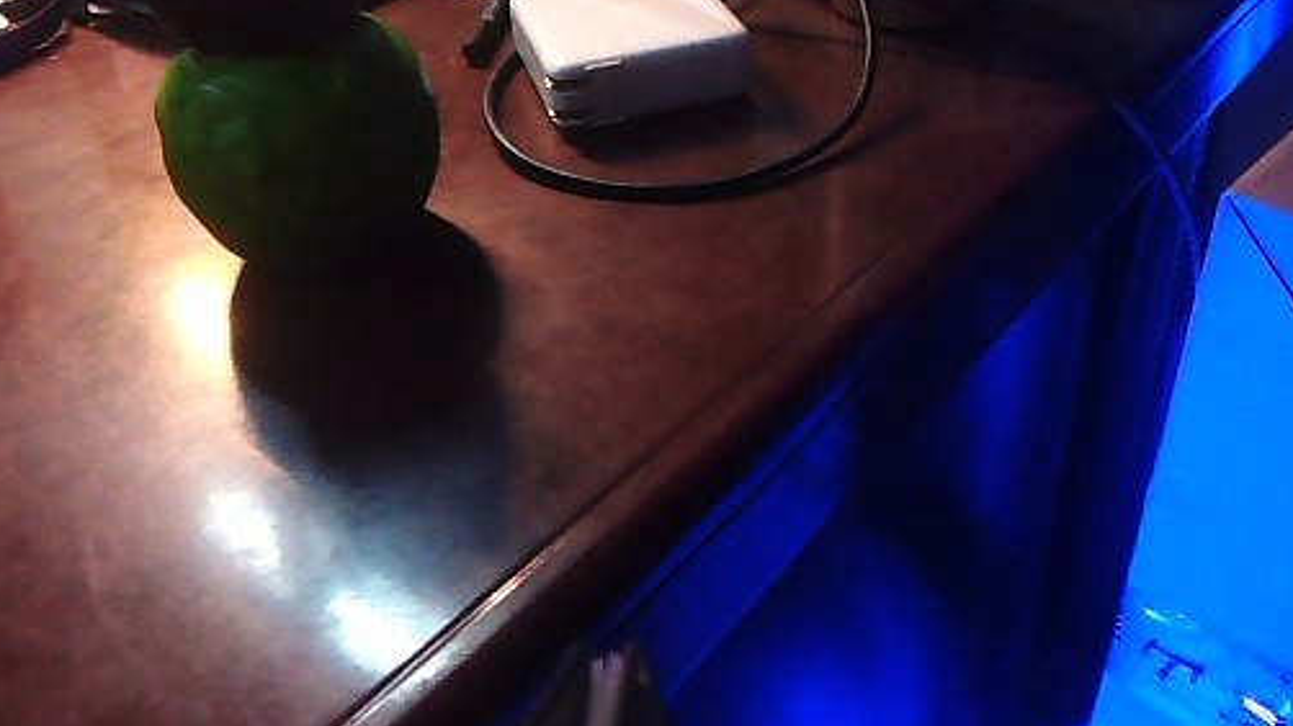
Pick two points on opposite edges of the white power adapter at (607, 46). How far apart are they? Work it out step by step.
True span ≈ 8.3 cm
Opposite edges: (527, 64), (739, 18)
Span in the image = √((739 − 527)² + (64 − 18)²) = 217 px
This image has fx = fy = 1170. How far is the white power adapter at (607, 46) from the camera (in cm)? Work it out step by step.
Distance = focal length × true span / span in the image = 1170 × 8.3 / 217 = 44.8 cm
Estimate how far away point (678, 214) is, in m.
0.39
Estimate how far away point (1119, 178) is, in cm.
46.0
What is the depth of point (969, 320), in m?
0.38
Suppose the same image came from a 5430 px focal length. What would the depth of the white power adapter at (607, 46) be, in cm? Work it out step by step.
Distance = focal length × true span / span in the image = 5430 × 8.3 / 217 = 207.7 cm
